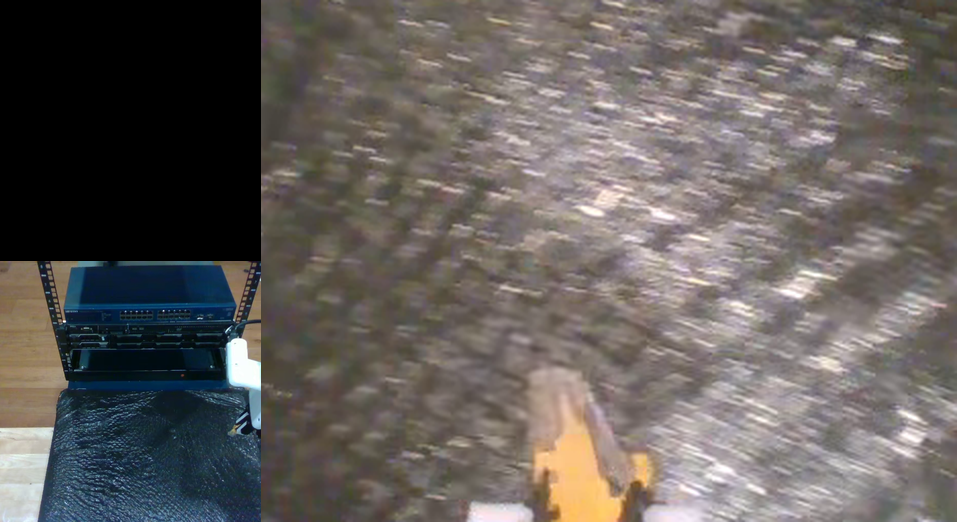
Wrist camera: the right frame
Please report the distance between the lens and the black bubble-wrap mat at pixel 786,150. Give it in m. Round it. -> 0.30 m, roughly.
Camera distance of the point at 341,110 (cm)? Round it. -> 29 cm, roughly.
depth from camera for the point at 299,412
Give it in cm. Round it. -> I'd estimate 30 cm.
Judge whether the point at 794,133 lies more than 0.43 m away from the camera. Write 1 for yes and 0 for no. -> 0
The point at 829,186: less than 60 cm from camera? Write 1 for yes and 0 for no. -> 1
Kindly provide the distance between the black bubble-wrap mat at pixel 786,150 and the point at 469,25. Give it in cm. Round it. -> Looks like 8 cm.
